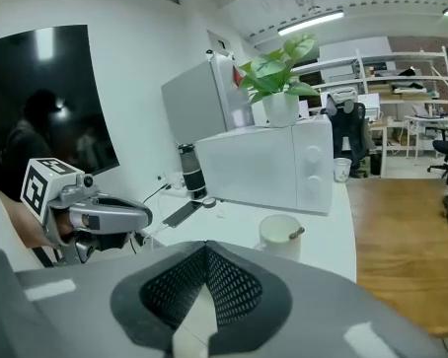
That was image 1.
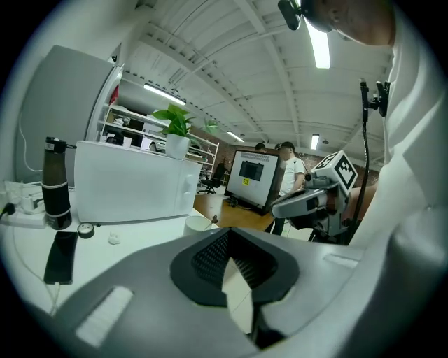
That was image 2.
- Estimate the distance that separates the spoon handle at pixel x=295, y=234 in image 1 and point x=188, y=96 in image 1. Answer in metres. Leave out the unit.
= 1.072
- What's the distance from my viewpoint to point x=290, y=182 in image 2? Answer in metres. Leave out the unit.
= 1.253
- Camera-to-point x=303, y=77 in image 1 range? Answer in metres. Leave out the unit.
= 3.592
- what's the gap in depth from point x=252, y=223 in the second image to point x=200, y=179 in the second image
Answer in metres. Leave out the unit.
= 2.782
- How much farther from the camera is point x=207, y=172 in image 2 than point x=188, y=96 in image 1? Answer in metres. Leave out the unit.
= 2.891
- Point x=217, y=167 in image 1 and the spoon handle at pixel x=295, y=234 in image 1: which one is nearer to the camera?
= spoon handle at pixel x=295, y=234 in image 1
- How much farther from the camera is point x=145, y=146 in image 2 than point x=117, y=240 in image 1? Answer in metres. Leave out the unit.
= 1.927
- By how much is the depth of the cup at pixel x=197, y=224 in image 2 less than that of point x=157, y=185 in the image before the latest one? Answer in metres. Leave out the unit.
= 0.790
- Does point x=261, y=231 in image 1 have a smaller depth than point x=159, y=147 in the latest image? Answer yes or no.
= yes
